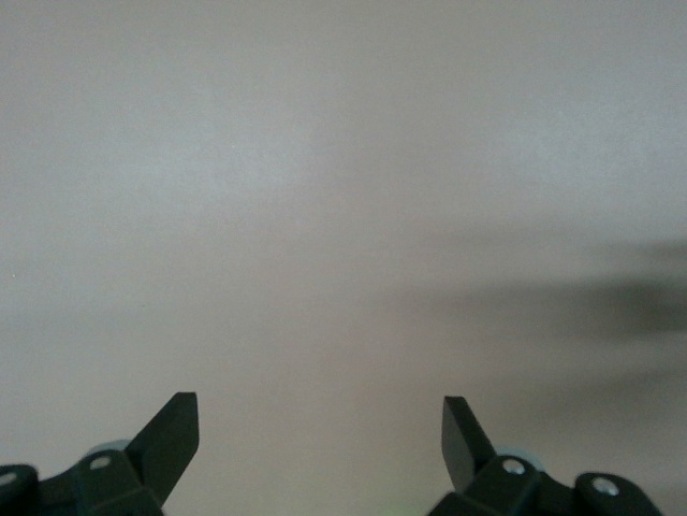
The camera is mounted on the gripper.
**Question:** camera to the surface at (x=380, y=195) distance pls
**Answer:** The surface at (x=380, y=195) sits about 58.2 centimetres away.

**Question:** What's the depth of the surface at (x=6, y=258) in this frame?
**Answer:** The depth is 60.6 centimetres.

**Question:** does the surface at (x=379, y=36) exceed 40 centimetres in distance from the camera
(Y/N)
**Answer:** Y

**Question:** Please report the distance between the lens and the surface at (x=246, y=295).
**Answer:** I'd estimate 60.8 centimetres.

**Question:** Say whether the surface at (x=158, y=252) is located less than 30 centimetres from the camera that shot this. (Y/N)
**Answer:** N

